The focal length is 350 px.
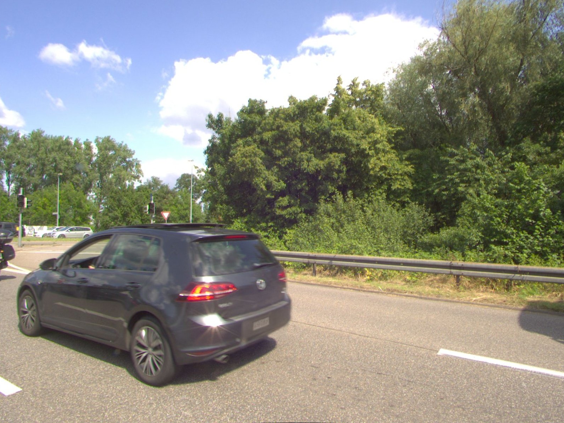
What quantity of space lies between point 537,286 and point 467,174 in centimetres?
1430

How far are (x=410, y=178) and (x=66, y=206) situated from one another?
258 ft

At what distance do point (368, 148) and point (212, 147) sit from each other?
14.8 meters

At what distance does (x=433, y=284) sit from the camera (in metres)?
8.73

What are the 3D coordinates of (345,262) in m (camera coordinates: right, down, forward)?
(1.79, 1.37, 9.60)

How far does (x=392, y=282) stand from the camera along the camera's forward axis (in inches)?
349

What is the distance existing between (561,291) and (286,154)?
649 inches

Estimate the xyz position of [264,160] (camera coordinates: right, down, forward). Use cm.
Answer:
(-108, -316, 2225)

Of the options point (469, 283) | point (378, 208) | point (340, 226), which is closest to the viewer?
point (469, 283)

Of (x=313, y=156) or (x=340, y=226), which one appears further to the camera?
(x=313, y=156)

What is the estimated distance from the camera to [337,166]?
2022cm

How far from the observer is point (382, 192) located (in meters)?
23.8

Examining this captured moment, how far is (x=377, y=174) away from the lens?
2298 cm

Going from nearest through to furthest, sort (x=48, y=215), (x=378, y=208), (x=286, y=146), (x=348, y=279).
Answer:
1. (x=348, y=279)
2. (x=378, y=208)
3. (x=286, y=146)
4. (x=48, y=215)

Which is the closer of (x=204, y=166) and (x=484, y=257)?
(x=484, y=257)

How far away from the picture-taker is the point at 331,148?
24.3 m

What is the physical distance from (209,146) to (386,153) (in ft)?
52.9

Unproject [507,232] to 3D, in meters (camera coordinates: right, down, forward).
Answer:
(6.85, 0.60, 10.27)

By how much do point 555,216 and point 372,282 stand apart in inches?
237

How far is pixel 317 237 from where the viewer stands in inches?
739

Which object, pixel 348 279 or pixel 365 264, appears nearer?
pixel 365 264

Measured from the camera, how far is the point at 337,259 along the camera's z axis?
9804mm

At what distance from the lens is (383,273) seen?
963 cm
